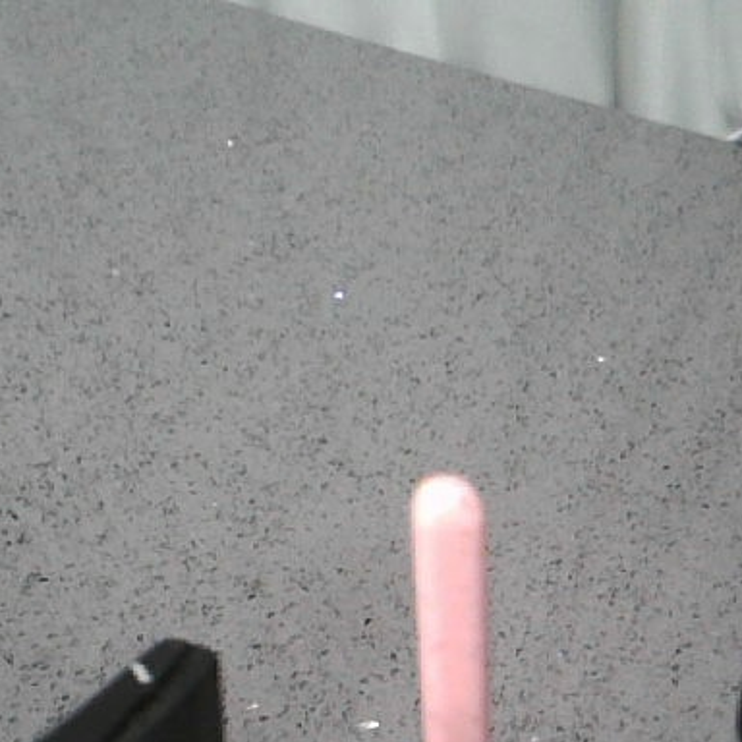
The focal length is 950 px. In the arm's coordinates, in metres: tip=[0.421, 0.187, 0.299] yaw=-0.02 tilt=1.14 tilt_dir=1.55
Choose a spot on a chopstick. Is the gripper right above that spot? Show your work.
Chopstick: pixel (447, 675)
Where the gripper would land: (482, 702)
Offset right in the picture ≈ -0.004 m
Offset up in the picture ≈ -0.004 m
Picture right, in the arm's axes = (cos(yaw), sin(yaw)) = (cos(-0.02), sin(-0.02)) = (1.000, -0.020)
Picture up, in the arm's axes = (-sin(yaw), cos(yaw)) = (0.020, 1.000)
Move = offset right · picture right + offset up · picture up = -0.004 · (1.000, -0.020) + (-0.004) · (0.020, 1.000) = (-0.004, -0.004) m
Target = tip + move = (0.421, 0.187) + (-0.004, -0.004) = (0.417, 0.183) m
Distance to move = √((-0.004)² + (-0.004)²) = 0.006 m
Lined up (within 0.02 m)? 0.006 < 0.02, so yes
